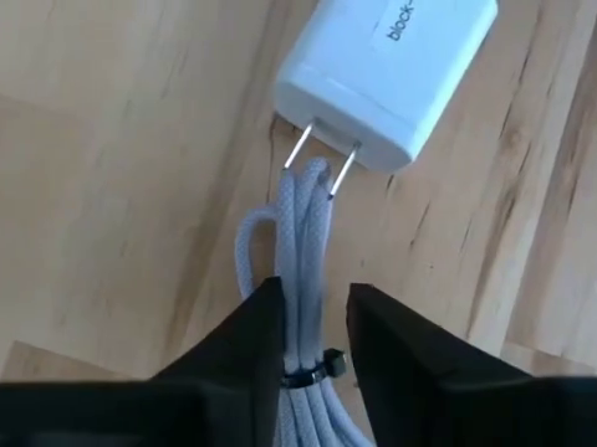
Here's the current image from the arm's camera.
[INFO] the white charger block seen at (386,75) observed depth: 93 mm
[INFO] camera depth of point (575,47): 125 mm
[INFO] point (427,175) camera depth: 119 mm
[INFO] point (103,203) camera depth: 111 mm
[INFO] point (479,335) depth value: 117 mm
